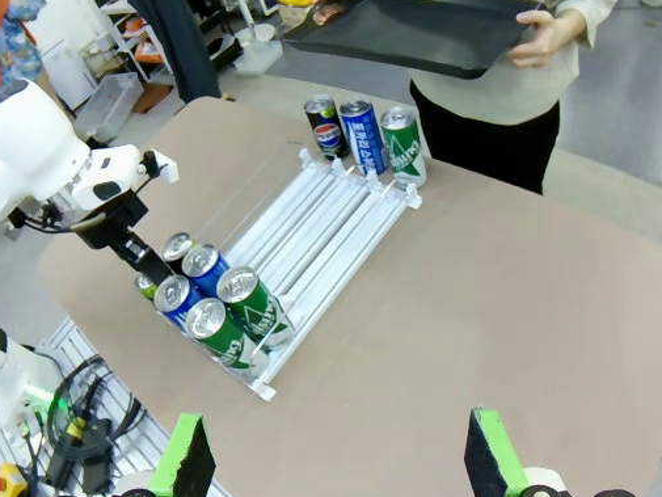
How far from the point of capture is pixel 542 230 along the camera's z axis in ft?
2.091

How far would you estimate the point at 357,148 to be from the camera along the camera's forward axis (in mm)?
762

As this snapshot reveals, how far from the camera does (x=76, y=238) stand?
0.967 metres

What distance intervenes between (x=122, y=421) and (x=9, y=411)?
283mm

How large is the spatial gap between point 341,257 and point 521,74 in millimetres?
456

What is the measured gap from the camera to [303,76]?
274.9cm

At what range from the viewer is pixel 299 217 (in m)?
0.780

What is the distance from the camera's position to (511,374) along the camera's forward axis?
0.531 metres

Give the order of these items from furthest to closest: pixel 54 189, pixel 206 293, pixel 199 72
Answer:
pixel 199 72 > pixel 206 293 > pixel 54 189

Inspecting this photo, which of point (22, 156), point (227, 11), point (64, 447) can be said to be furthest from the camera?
point (227, 11)

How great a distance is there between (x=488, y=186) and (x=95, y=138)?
285.4cm

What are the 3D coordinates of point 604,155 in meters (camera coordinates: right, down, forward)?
(1.176, -0.416, 1.801)

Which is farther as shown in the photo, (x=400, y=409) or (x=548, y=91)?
(x=548, y=91)

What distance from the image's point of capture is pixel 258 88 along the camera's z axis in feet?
9.204

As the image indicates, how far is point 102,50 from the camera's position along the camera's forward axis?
130.37 inches

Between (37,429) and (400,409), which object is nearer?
(400,409)

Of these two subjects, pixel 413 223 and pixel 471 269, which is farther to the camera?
pixel 413 223

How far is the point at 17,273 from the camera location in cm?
253.9

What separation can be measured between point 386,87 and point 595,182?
122.0cm

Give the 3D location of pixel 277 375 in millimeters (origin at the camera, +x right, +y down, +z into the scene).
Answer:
(-73, 170, 623)

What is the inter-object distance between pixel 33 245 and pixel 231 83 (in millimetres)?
1656

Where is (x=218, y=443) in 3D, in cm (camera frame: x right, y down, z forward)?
(-15.1, 25.7, 58.4)

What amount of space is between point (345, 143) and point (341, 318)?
323mm
